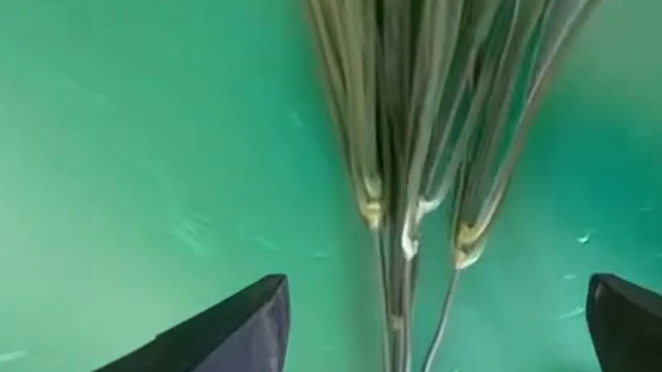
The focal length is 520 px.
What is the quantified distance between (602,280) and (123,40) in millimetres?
127

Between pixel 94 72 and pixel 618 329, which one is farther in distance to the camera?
pixel 94 72

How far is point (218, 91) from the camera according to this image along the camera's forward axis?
0.135 metres

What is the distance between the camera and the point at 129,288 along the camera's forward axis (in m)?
0.161

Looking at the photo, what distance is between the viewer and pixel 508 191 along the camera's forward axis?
0.415 feet

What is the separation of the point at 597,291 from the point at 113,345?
0.472 ft

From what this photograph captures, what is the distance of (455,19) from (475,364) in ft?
0.317

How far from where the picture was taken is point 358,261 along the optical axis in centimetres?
14.3

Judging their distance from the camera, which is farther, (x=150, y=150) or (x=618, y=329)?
(x=150, y=150)

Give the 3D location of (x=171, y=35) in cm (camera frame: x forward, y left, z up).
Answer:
(13.3, 3.8, 3.7)

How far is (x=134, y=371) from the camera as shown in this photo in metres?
0.067

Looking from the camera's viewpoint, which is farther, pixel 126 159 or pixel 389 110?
pixel 126 159

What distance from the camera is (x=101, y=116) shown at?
0.145m

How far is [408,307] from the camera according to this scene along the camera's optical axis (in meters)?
0.136

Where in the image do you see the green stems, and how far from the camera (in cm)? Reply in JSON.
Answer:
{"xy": [414, 134], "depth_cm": 11.7}

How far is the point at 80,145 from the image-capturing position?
0.487 feet

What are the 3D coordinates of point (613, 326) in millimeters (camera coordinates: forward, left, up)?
(94, -56, -28)

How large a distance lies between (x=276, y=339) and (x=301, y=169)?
5.2 cm
